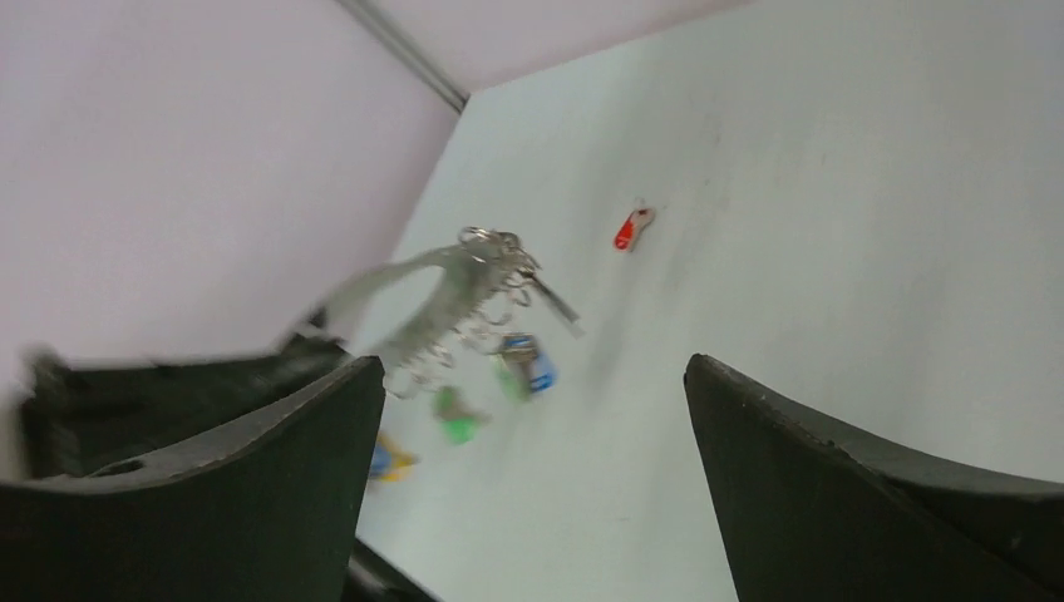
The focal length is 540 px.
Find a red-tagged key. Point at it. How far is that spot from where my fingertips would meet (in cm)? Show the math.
Where the fingertips would meet: pixel (534, 365), depth ~ 14.9 cm
Red-tagged key: pixel (640, 218), depth ~ 55.1 cm
Forward = object depth - fingertip depth = 55.1 - 14.9 = 40.2 cm
Right of the fingertips ~ 10.7 cm
Down from the fingertips ~ -10.3 cm
Straight-line distance = sqrt(forward**2 + right**2 + down**2) = sqrt(40.2**2 + 10.7**2 + (-10.3)**2) = 42.9 cm
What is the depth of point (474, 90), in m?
0.950
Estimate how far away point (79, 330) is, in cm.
65.3
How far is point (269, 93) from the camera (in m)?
0.780
